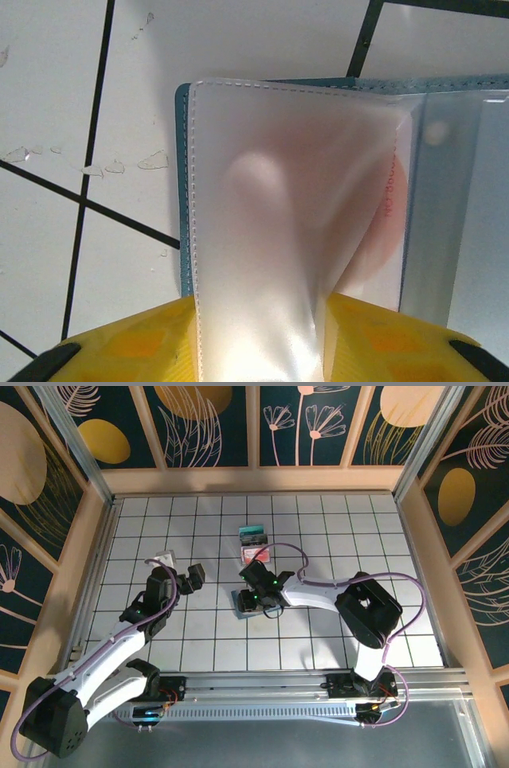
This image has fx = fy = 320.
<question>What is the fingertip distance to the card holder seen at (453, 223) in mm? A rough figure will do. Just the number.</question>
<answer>61</answer>
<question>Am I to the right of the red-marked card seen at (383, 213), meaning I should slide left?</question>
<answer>no</answer>
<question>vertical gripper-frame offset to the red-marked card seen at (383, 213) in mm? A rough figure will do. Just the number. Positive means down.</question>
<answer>-26</answer>
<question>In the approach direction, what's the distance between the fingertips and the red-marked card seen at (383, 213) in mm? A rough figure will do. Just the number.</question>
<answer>12</answer>
